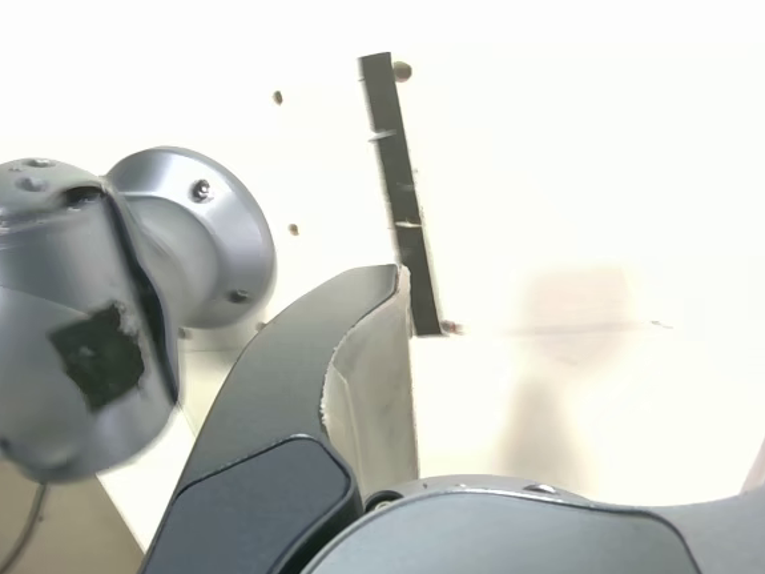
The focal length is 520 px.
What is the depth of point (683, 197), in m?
0.244
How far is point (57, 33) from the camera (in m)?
0.254
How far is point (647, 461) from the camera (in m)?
0.325
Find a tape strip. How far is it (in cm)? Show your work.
Pixel: (401, 185)
Opposite edges: (373, 55), (428, 336)
Size in the image = sqrt((428 - 373)**2 + (336 - 55)**2) = 286 px
Physical size ~ 15.0 cm
Distance = focal length * physical size / size in the image = 520 * 15.0 / 286 = 27.3 cm
